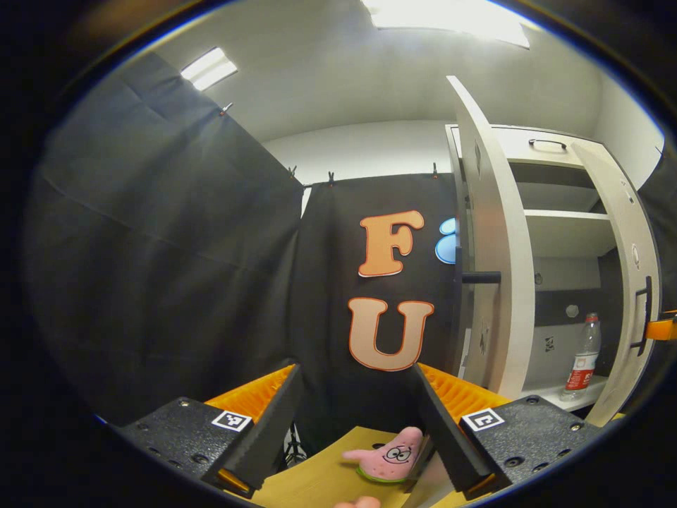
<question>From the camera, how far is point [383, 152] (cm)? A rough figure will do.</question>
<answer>159</answer>
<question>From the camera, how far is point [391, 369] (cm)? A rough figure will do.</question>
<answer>70</answer>
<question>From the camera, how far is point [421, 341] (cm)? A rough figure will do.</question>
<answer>69</answer>
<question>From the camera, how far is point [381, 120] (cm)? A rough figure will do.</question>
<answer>176</answer>
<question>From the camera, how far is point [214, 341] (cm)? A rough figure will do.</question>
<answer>56</answer>
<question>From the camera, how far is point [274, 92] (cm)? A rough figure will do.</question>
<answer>159</answer>
